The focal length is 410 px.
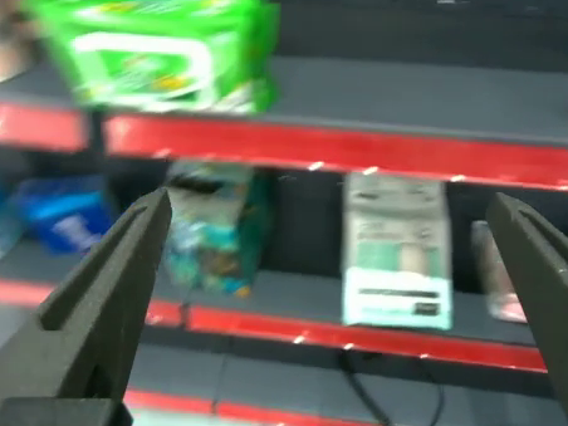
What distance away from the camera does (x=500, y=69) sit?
0.483m

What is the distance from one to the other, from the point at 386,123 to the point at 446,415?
33.38 inches

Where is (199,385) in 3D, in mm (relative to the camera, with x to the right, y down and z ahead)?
(-205, 416, 987)

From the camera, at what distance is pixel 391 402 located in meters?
0.972

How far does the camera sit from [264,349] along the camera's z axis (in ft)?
3.420

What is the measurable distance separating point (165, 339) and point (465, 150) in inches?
35.73

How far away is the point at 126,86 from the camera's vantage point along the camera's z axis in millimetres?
405

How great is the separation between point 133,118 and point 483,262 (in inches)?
25.87

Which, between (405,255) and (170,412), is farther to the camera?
(170,412)

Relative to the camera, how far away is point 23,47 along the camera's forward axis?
47.7cm

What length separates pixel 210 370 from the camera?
100.9 cm

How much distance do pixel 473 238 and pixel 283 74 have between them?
561mm

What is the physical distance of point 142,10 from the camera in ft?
1.200

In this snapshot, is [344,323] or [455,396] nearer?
[344,323]

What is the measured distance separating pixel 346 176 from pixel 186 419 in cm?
75.1

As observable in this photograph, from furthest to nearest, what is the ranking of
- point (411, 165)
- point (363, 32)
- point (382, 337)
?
point (382, 337) > point (363, 32) > point (411, 165)

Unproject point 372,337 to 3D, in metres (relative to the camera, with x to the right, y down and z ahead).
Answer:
(0.149, 0.213, 0.690)

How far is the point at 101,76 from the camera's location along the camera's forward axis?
1.313ft

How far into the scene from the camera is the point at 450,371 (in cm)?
102.0

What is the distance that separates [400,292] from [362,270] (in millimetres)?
72

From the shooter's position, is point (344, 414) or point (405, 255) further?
point (344, 414)

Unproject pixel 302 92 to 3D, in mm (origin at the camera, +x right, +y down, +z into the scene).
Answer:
(19, -130, 451)

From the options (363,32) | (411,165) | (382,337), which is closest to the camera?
(411,165)
